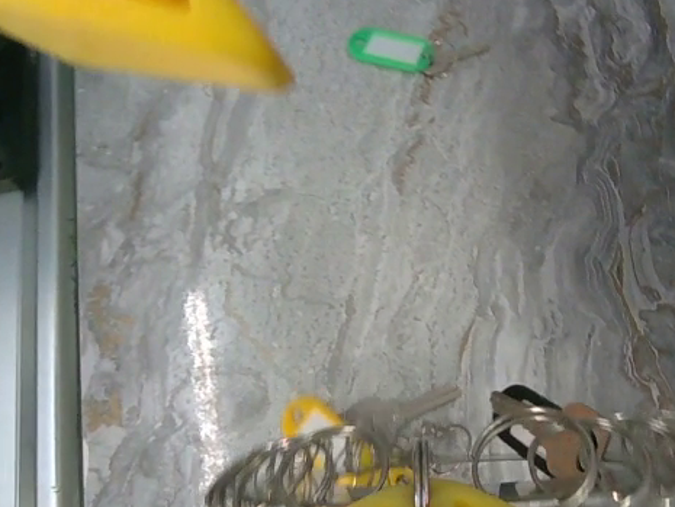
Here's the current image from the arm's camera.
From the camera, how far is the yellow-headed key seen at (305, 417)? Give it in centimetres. 25.5 cm.
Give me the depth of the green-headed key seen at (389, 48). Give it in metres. 0.309 m.
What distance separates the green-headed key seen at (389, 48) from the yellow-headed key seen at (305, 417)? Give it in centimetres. 20.1 cm.
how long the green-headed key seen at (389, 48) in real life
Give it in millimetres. 50 mm.
